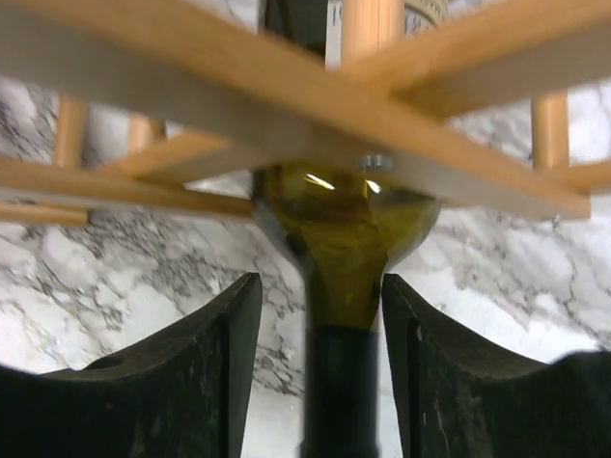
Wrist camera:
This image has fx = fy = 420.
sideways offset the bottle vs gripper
right by 8 mm
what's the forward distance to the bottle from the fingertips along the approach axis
5 mm
